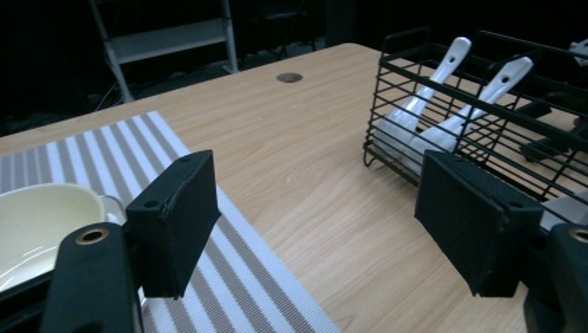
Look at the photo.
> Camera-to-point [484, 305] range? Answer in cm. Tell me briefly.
The picture puts point [484, 305] at a depth of 22.7 cm.
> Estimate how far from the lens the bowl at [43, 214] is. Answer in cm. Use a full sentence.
The z-distance from the camera to the bowl at [43, 214] is 24.2 cm.
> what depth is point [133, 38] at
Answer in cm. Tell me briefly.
The range from the camera to point [133, 38] is 176.9 cm.
